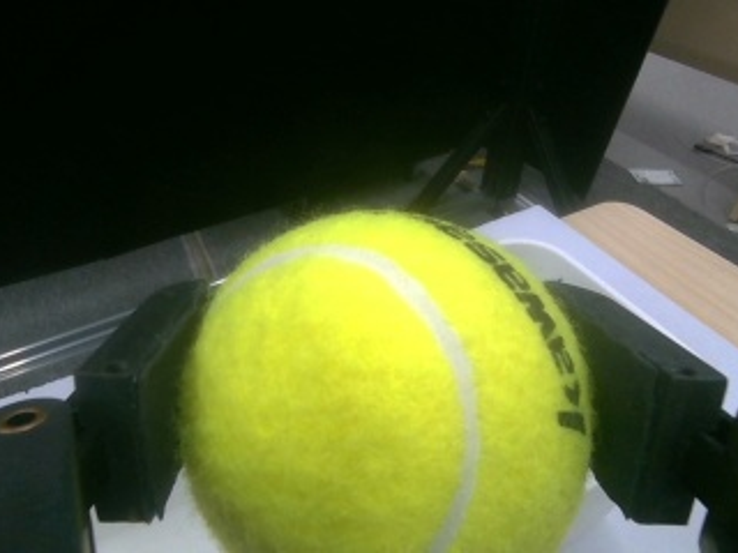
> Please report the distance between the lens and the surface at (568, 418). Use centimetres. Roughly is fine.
8 centimetres
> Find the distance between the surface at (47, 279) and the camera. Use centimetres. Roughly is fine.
122 centimetres
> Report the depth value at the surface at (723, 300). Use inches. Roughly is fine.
15 inches
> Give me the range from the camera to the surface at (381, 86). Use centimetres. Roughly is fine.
118 centimetres
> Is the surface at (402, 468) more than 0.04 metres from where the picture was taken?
yep
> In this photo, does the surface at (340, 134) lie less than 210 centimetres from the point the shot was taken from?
yep
